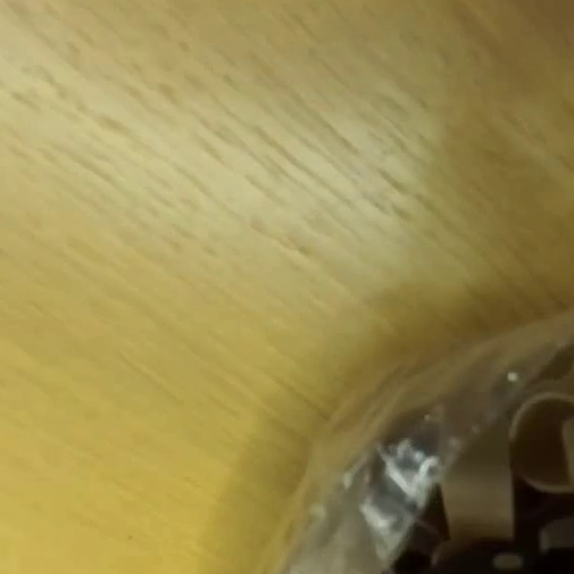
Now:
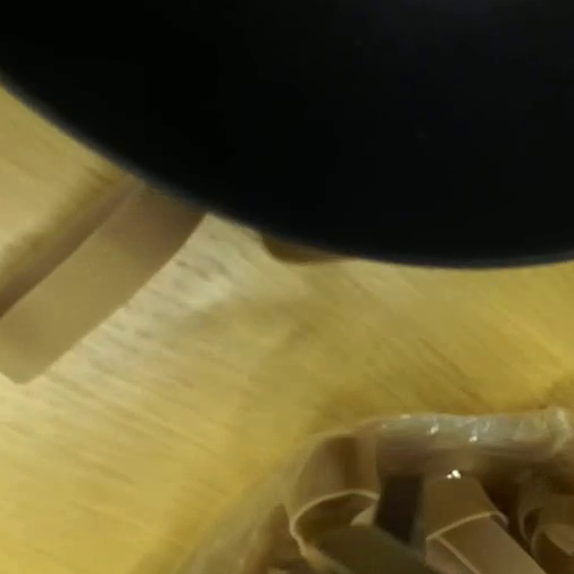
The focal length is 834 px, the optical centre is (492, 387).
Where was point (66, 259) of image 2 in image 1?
out of view
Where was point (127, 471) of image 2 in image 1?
[328, 213]
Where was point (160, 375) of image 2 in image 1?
[382, 82]
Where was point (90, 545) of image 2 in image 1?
[277, 303]
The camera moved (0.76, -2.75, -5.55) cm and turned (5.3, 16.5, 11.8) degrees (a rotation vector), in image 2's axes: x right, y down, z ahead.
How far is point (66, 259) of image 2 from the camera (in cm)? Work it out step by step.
In image 1: out of view, so can't triangulate
Depth ≈ 15.6 cm
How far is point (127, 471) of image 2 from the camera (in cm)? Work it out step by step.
In image 1: (328, 213)
Lens distortion: small
Without the rotation = (328, 213) rotated by (-5.3, -16.5, -11.8) degrees = (33, 344)
Parallax in y = 344 − 471 = -127 px
Pixels from centre = 344 − 387 = -43 px
Depth = (focal length × move down − pixels from centre × move ahead) / parallax = (834 × (-2.75) − (-43) × (-5.55)) / (-127) = (-2293.5 − 238.65) / (-127) = -2532.15 / (-127) = 19.9 cm
